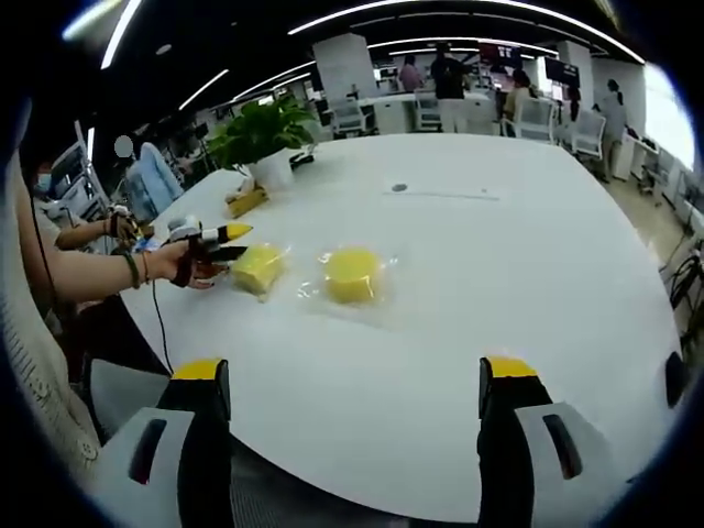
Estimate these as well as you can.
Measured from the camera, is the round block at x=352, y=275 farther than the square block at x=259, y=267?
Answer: Nope.
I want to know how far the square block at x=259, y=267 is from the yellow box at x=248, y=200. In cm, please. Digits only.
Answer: 38.8
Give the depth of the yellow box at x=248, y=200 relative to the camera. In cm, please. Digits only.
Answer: 66.6
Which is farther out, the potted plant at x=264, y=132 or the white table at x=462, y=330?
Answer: potted plant
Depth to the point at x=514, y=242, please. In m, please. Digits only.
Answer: 0.340
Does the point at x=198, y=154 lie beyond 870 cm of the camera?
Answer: Nope.
